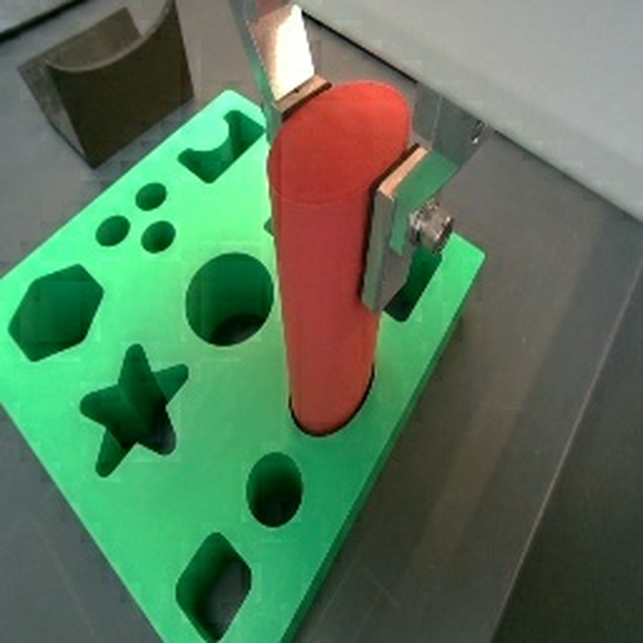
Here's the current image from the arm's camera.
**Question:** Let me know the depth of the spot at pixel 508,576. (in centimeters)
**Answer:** 21.5 centimeters

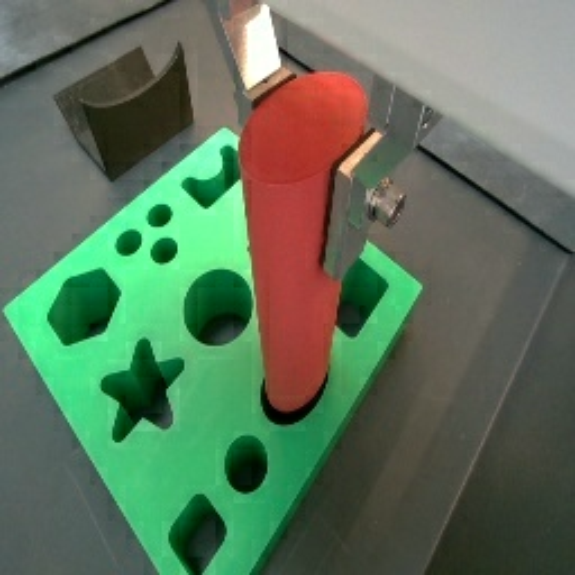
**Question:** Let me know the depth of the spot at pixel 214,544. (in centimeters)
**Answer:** 24.0 centimeters

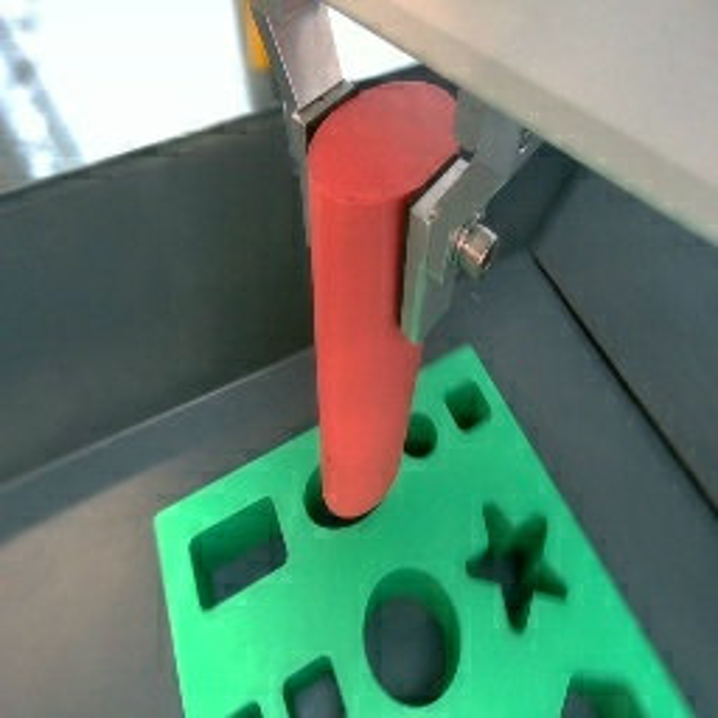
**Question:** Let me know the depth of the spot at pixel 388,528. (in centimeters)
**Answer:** 26.1 centimeters

